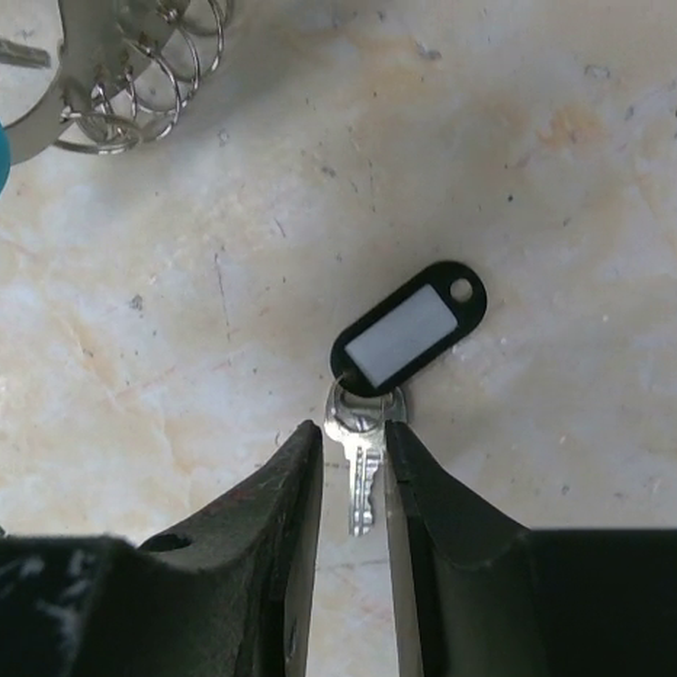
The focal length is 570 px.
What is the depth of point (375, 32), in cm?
13.8
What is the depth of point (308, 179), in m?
0.149
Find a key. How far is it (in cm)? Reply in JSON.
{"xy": [356, 420], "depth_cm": 16.6}
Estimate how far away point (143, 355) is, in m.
0.163
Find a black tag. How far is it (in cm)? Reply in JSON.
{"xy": [436, 308], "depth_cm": 15.9}
